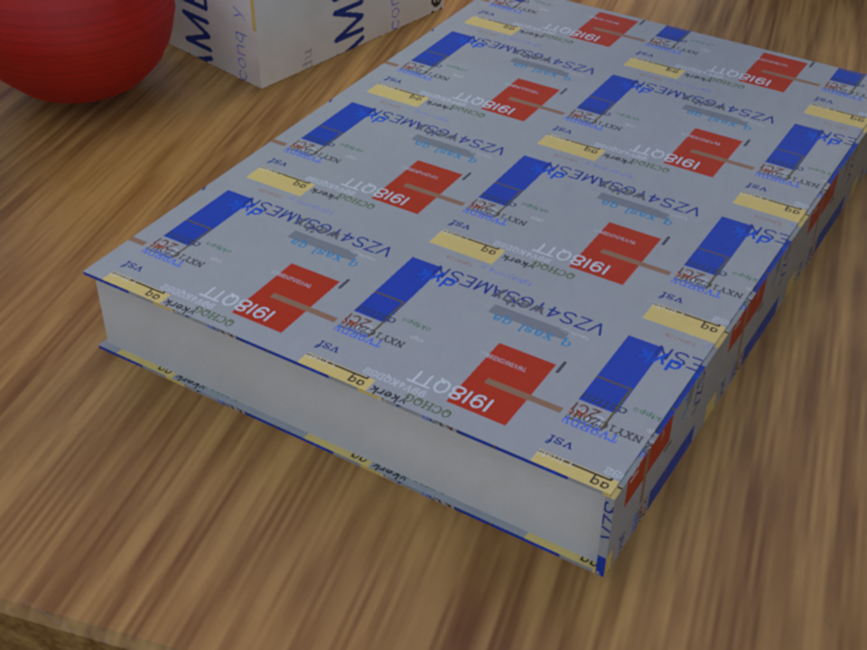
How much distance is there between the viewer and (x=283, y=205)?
0.32m

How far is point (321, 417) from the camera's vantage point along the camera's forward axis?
0.929ft

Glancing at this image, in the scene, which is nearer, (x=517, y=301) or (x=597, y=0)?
(x=517, y=301)

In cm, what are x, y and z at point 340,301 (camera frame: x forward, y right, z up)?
(29.1, -2.2, 0.6)

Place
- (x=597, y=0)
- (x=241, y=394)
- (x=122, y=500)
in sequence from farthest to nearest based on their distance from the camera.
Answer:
1. (x=597, y=0)
2. (x=241, y=394)
3. (x=122, y=500)

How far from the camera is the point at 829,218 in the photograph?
1.162ft

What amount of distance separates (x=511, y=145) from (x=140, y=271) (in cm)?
11.3

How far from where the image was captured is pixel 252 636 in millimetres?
244

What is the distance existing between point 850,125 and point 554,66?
0.09 m

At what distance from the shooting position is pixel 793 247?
1.048 ft

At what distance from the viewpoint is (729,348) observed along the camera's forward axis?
29.1cm

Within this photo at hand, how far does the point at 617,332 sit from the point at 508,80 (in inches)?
4.99

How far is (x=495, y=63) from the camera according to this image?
1.279ft

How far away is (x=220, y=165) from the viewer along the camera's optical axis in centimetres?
38.7

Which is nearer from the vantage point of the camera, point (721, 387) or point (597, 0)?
point (721, 387)

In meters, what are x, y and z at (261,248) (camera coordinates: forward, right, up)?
(0.308, -0.043, 0.019)

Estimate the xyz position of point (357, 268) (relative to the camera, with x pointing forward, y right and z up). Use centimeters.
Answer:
(30.2, -1.9, 1.4)

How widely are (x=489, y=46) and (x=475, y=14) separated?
25mm

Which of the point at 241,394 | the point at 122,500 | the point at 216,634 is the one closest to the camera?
the point at 216,634

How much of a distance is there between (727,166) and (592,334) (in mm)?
88

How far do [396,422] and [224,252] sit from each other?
70mm

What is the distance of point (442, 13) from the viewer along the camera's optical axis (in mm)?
478
